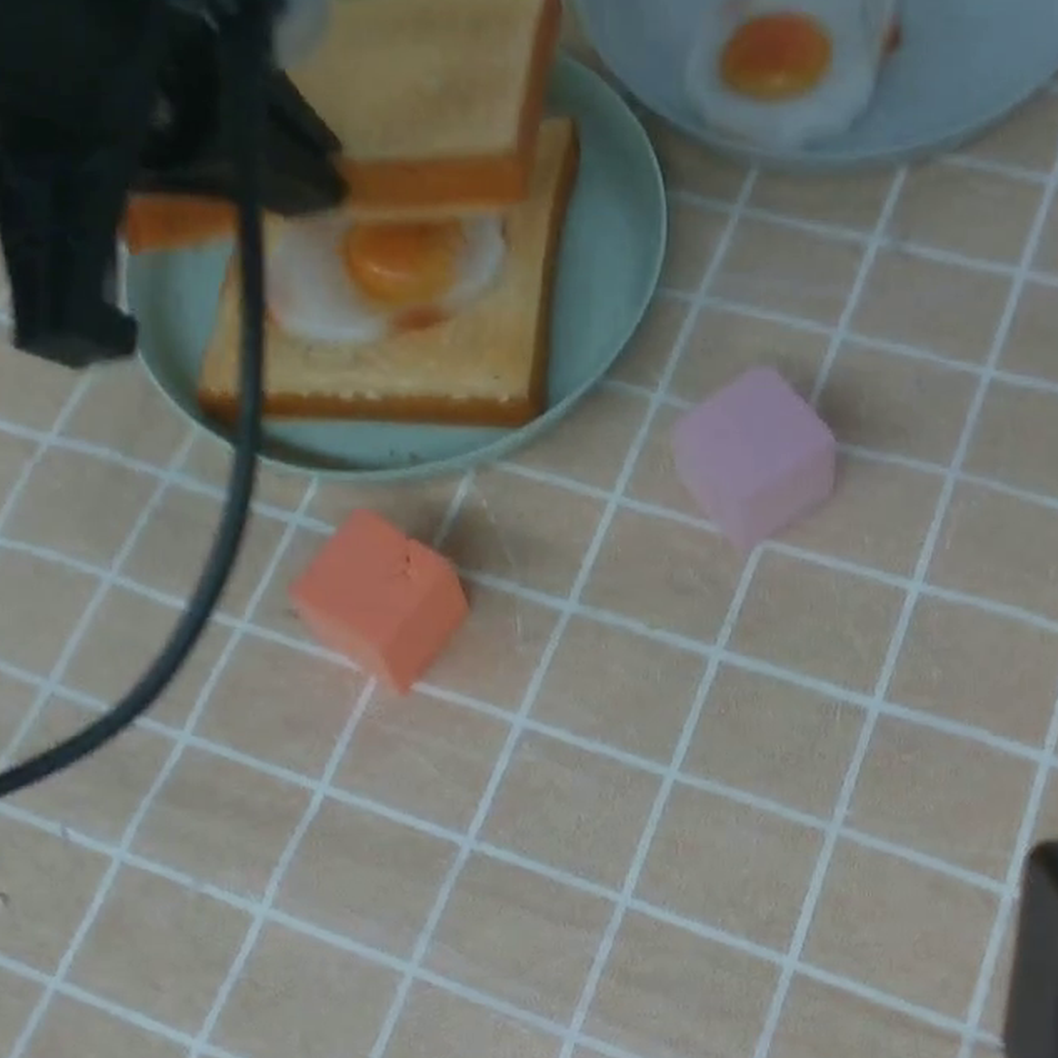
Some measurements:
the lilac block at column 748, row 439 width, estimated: 43 mm.
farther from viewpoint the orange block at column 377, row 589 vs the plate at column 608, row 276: The plate.
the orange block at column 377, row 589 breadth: 47 mm.
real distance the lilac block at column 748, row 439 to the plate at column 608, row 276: 97 mm.
